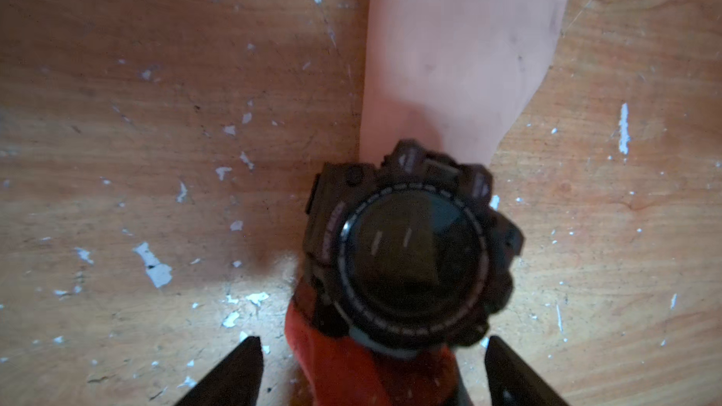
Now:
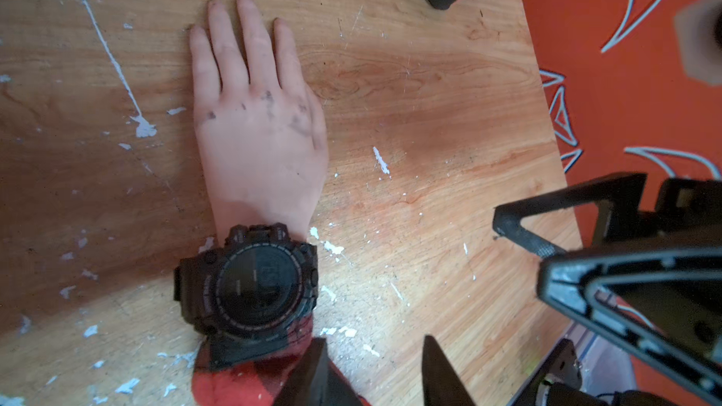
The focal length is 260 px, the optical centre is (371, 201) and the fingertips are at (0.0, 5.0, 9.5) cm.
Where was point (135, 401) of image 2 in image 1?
[260, 315]
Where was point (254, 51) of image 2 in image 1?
out of view
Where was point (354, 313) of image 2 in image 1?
[499, 323]
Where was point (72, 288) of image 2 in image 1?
[228, 170]
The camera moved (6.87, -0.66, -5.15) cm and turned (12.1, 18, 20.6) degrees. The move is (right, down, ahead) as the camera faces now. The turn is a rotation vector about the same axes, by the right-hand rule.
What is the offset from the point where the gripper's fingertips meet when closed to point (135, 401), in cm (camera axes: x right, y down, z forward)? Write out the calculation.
Same point in image 1: (260, 315)
Lens distortion: small, but non-square pixels can throw off triangulation
Depth by eye ≈ 14.3 cm
Right of the camera ≈ -13.0 cm
Down from the camera ≈ 10.3 cm
Offset = (right, down, depth) − fingertips = (-13.0, 10.3, 14.3) − (0.0, 5.0, 9.5) = (-13.0, 5.3, 4.8) cm
Between the fingers? no
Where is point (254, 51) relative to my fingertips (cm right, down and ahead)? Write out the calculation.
Same point in image 1: out of view, so can't triangulate
Depth by eye ≈ 18.0 cm
Right of the camera ≈ -8.1 cm
Down from the camera ≈ -9.8 cm
Offset = (right, down, depth) − fingertips = (-8.1, -9.8, 18.0) − (0.0, 5.0, 9.5) = (-8.1, -14.8, 8.5) cm
Between the fingers? no
